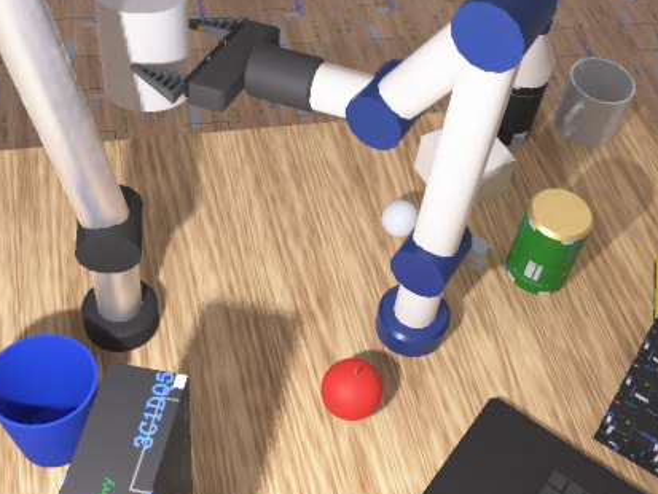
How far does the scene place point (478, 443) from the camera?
94.1cm

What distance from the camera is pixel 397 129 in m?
0.85

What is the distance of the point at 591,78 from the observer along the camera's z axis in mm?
1250

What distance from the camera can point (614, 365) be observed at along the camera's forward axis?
1.03m

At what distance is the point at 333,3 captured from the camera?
7.703 feet

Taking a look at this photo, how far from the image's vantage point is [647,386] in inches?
38.16

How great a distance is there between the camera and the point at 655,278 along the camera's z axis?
110.0 centimetres

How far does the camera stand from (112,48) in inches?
35.58

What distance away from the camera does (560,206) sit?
1014mm
